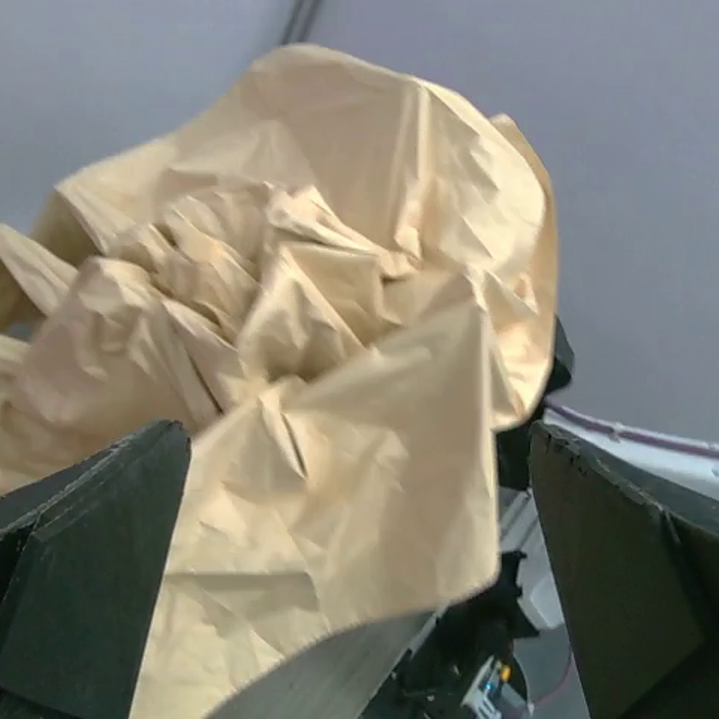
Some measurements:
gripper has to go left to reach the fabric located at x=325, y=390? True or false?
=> true
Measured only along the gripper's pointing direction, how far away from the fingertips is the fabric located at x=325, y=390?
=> approximately 3.2 in
